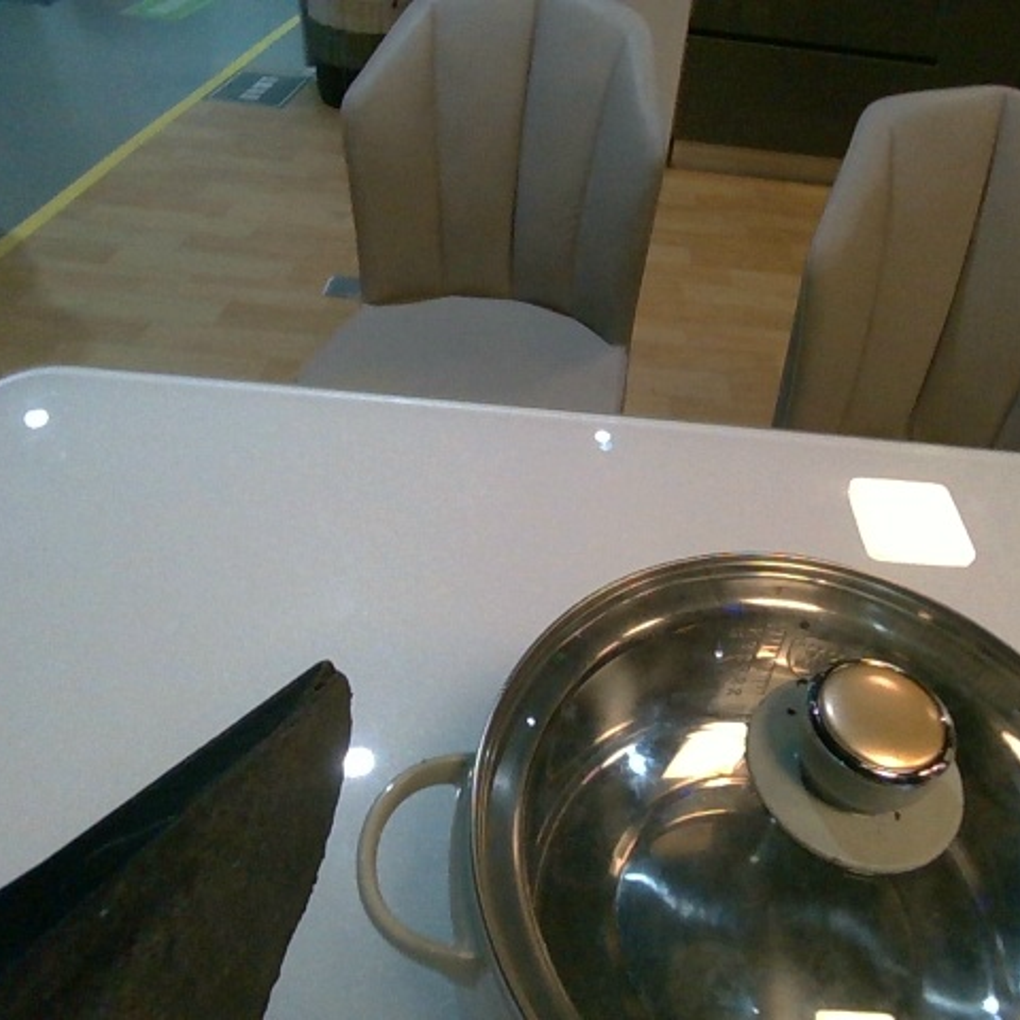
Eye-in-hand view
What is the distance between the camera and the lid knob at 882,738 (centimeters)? Around 24.4 centimeters.
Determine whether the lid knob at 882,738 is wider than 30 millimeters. yes
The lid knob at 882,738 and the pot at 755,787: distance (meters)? 0.041 meters or so.
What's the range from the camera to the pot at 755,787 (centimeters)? Somewhere near 25.8 centimeters.
